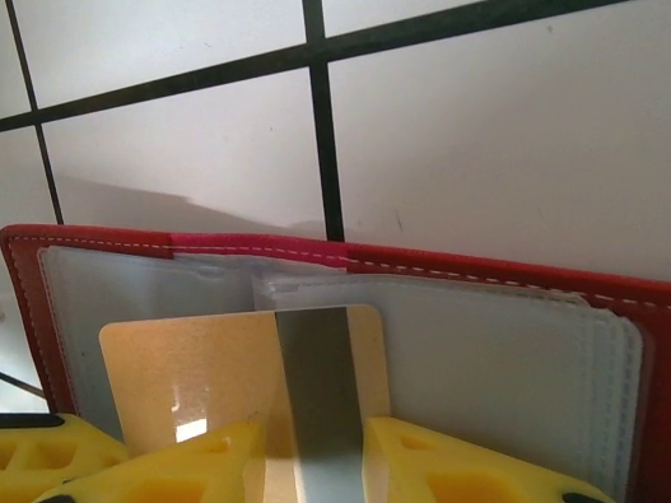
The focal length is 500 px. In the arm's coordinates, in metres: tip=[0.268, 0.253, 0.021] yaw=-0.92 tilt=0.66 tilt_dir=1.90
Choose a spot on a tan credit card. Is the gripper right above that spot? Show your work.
Tan credit card: pixel (303, 373)
Going straight down, the gripper lands at: (316, 444)
Offset right in the image ≈ -0.003 m
Offset up in the image ≈ 0.014 m
Image right, in the arm's axes = (cos(yaw), sin(yaw)) = (cos(-0.92), sin(-0.92)) = (0.606, -0.796)
Image up, in the arm's axes = (-sin(yaw), cos(yaw)) = (0.796, 0.606)
Move = offset right × image right + offset up × image up = -0.003 × (0.606, -0.796) + 0.014 × (0.796, 0.606) = (0.009, 0.011) m
Target = tip + move = (0.268, 0.253) + (0.009, 0.011) = (0.277, 0.264) m
Length of the move = √(0.009² + 0.011²) = 0.014 m
Lined up (within 0.02 m)? 0.014 < 0.02, so yes
